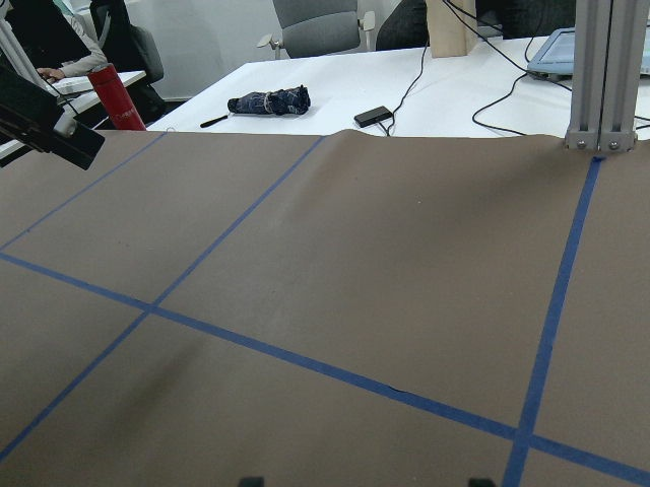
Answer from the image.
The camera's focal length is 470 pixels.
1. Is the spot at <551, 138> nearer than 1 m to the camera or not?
yes
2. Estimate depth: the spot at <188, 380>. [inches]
17.1
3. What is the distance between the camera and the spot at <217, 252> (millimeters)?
591
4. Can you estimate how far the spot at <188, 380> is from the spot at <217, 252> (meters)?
0.194
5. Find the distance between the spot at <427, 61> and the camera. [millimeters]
1216
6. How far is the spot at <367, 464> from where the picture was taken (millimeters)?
331
